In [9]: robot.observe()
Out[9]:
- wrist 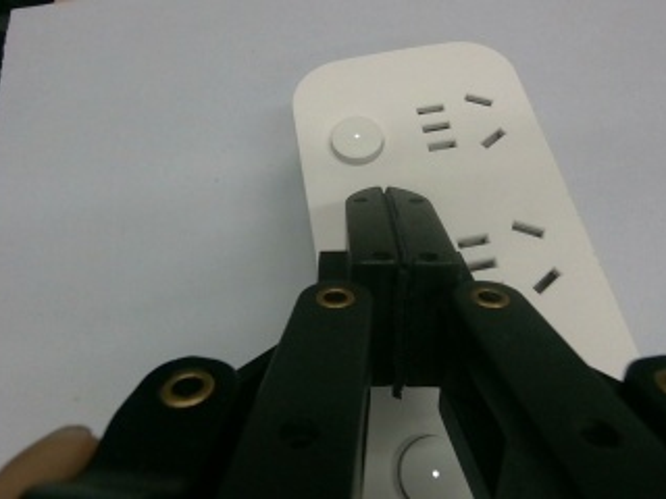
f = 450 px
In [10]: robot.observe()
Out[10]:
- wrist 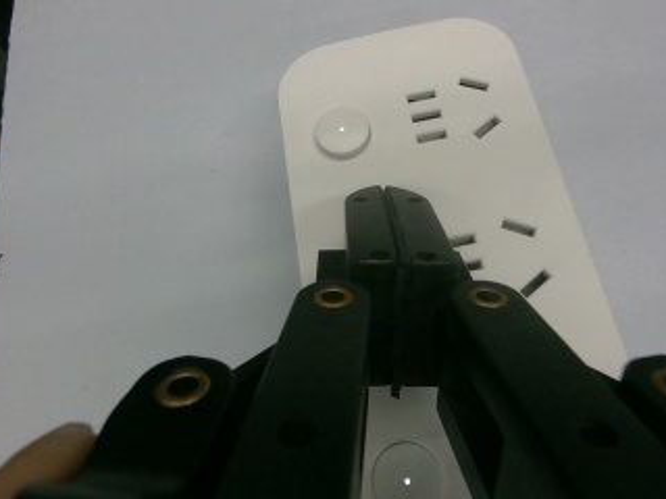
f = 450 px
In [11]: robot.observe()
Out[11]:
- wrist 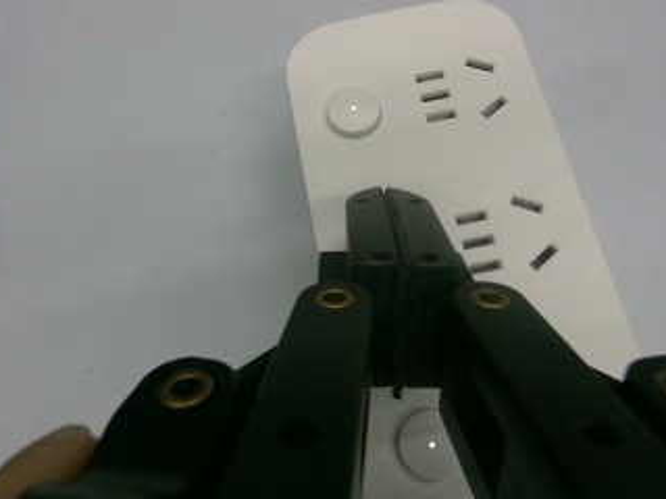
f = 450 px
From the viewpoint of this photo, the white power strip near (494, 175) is 0.114 metres away.
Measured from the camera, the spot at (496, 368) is 0.060 metres away.
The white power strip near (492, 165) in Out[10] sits 0.112 metres from the camera.
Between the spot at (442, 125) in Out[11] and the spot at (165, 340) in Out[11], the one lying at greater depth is the spot at (165, 340) in Out[11].
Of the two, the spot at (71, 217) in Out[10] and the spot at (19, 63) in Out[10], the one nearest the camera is the spot at (71, 217) in Out[10].
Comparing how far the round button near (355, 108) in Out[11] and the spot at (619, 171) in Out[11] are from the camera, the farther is the spot at (619, 171) in Out[11].
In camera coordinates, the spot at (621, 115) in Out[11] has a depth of 0.149 metres.
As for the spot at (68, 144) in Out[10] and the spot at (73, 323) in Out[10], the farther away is the spot at (68, 144) in Out[10].
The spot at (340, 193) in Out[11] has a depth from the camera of 0.116 metres.
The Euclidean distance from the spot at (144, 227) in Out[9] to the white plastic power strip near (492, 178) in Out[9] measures 0.113 metres.
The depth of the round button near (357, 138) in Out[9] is 0.124 metres.
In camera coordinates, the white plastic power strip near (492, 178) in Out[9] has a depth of 0.118 metres.
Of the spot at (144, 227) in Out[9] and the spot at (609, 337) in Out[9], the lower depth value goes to the spot at (609, 337) in Out[9].
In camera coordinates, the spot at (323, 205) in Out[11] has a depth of 0.116 metres.
